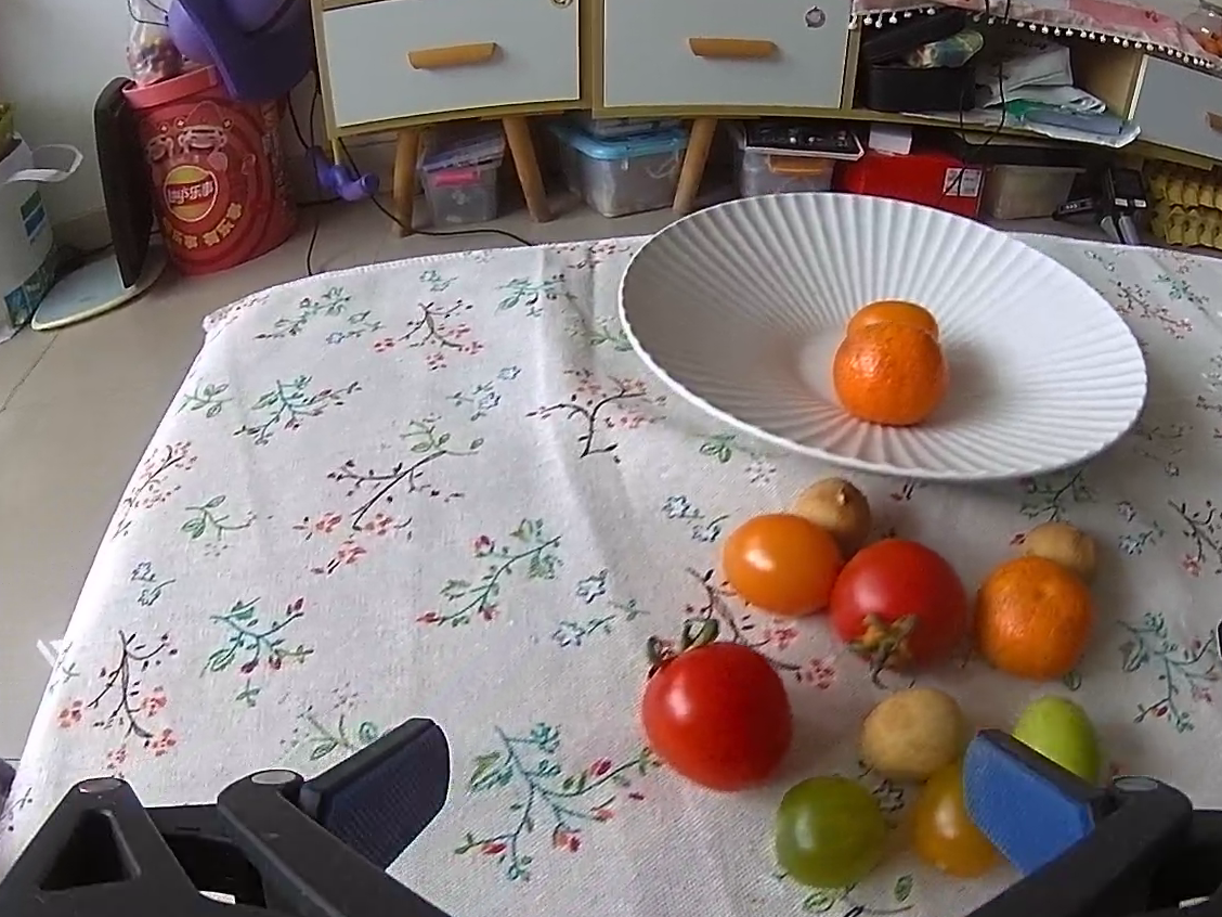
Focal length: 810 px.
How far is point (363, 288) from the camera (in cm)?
37.3
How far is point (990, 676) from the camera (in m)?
0.228
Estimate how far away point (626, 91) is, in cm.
100.8
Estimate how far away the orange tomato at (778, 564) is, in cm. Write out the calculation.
Real size ≈ 2.9 cm
Edges: (761, 609), (797, 516)
Size in pixels = √((797 − 761)² + (609 − 516)²) = 100 px
Depth = focal length × real size ÷ size in pixels = 810 × 2.9 ÷ 100 = 23.5 cm
